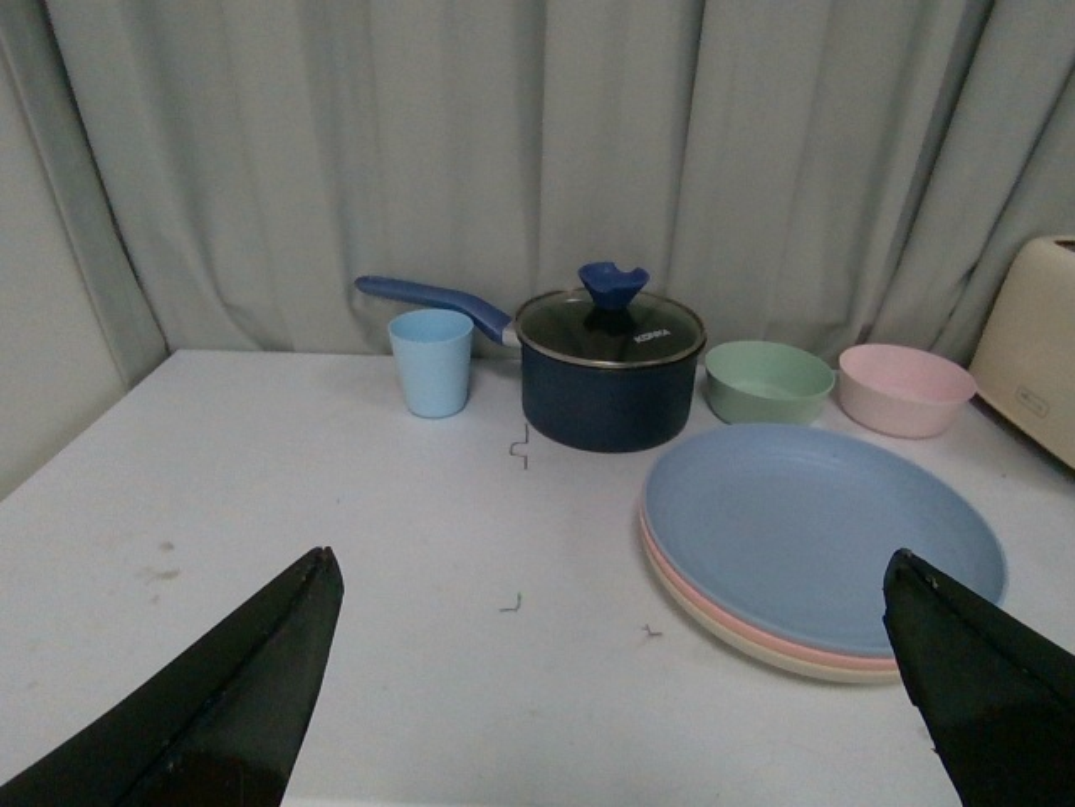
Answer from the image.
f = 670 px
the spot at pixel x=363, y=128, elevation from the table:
0.239 m
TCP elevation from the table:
0.255 m
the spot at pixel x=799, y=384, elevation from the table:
0.022 m
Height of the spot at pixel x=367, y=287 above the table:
0.094 m
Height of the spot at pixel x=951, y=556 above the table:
0.022 m
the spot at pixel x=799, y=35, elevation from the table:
0.315 m
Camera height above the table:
0.325 m
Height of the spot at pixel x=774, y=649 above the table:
0.026 m
